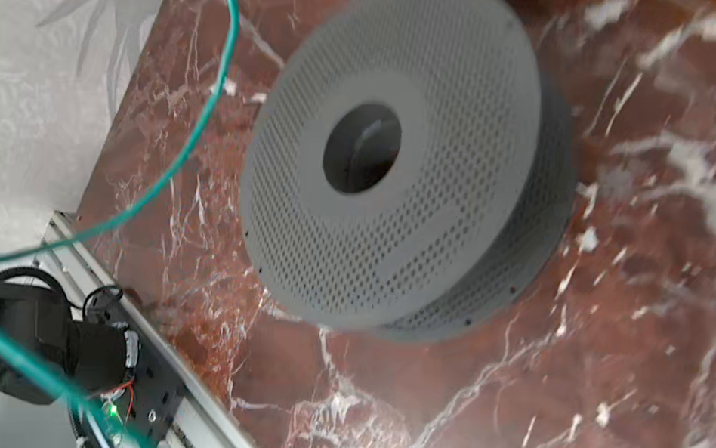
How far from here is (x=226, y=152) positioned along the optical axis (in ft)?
1.605

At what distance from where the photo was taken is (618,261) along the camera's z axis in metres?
0.281

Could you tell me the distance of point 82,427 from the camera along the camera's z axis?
0.507 m

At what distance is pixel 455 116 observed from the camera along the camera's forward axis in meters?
0.276

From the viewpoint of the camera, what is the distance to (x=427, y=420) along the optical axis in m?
0.311

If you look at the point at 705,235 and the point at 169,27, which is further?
the point at 169,27

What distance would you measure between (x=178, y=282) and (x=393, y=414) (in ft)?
0.855

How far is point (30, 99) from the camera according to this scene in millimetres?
629

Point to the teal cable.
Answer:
(233, 19)

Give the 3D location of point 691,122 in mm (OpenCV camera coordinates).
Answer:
(159, -46, 280)

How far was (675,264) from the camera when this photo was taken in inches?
10.51

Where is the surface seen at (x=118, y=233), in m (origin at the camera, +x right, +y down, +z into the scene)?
(-0.288, 0.010, 0.572)

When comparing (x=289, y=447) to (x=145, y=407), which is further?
(x=145, y=407)

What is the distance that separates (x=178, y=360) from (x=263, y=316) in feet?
0.364

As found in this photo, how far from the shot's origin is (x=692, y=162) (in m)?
0.275

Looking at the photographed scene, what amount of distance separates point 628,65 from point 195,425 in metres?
0.391

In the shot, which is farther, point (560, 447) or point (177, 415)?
point (177, 415)

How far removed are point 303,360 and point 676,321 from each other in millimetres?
224
